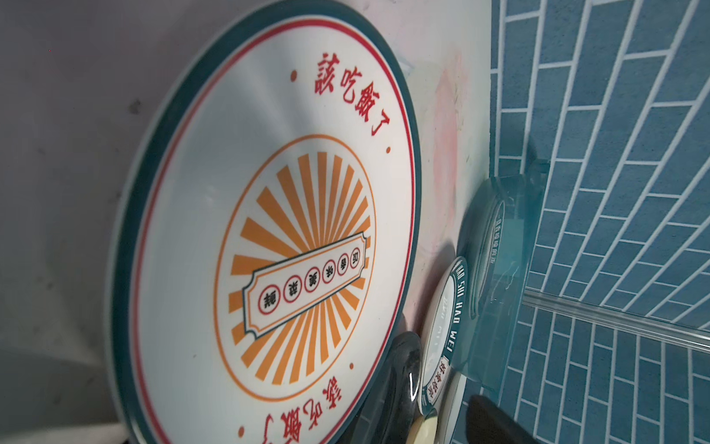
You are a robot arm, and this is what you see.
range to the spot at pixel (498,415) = 3 in
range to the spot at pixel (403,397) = 10 in
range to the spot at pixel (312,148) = 5 in
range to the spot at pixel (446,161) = 12 in
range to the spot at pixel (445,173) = 12 in
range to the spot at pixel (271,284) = 4 in
